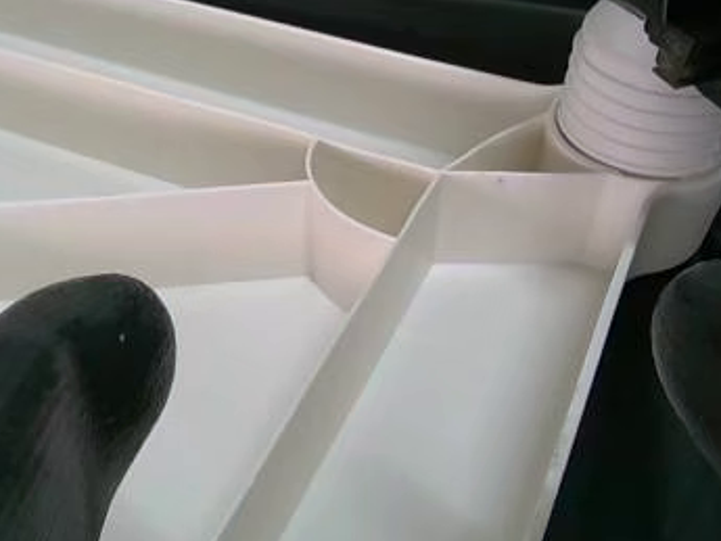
Query: Going by depth from the camera, is the point at (383, 433) the nearer one relative to the point at (703, 189)?
Result: yes
Query: How far back from the lens is the point at (456, 207)? In mm, please.
Result: approximately 231 mm
Query: Which has the larger distance to the camera, the point at (331, 90) or the point at (533, 324)?
Result: the point at (331, 90)
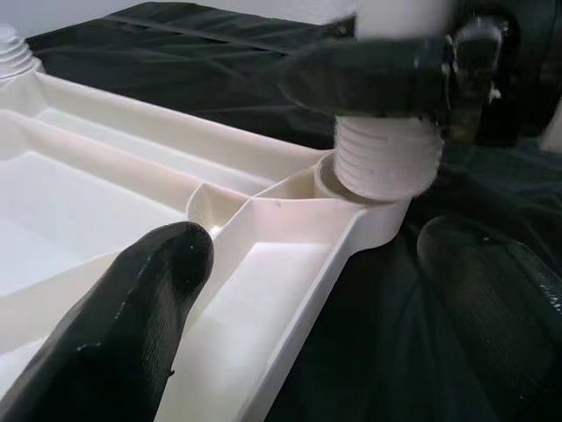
Query: Going by depth from the camera, is the point at (413, 286) the nearer one relative to the point at (288, 395)?
Result: no
Query: How far back from the lens is the point at (385, 341)? In mm, please.
Result: approximately 161 mm
Query: Which has the larger distance to the camera, the point at (404, 331) or the point at (431, 246)?
Result: the point at (404, 331)
